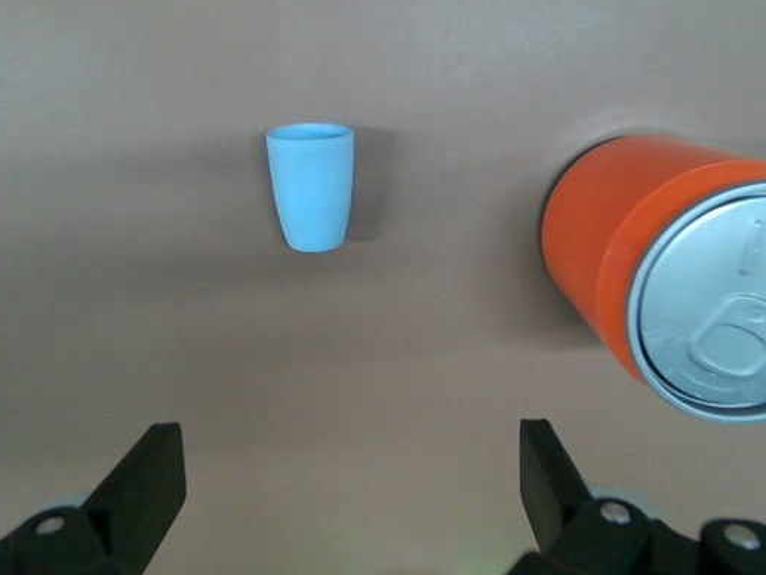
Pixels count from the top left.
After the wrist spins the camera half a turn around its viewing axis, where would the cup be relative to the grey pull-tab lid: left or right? right
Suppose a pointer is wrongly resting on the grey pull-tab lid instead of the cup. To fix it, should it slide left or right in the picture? left
